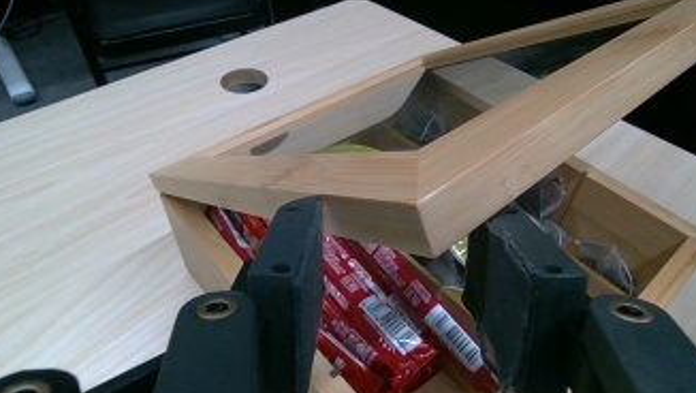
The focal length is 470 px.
Q: Which has more distance from the camera: point x=216, y=359 or point x=468, y=323?
A: Point x=468, y=323.
Q: Which has more distance from the camera: point x=154, y=268 or point x=577, y=120?
A: Point x=154, y=268.
Q: Which has more distance from the camera: point x=295, y=368 or point x=9, y=16?
A: Point x=9, y=16.
Q: What is the direct line distance between point x=216, y=359 and point x=120, y=43?
A: About 115.7 centimetres.
Q: Tell me the distance from the viewpoint to point x=120, y=43.
A: About 104.6 centimetres.
Q: How far is point x=577, y=120 to point x=154, y=268?
A: About 28.8 centimetres.
Q: Distance, point x=468, y=323 to point x=9, y=16?
A: About 229.8 centimetres.
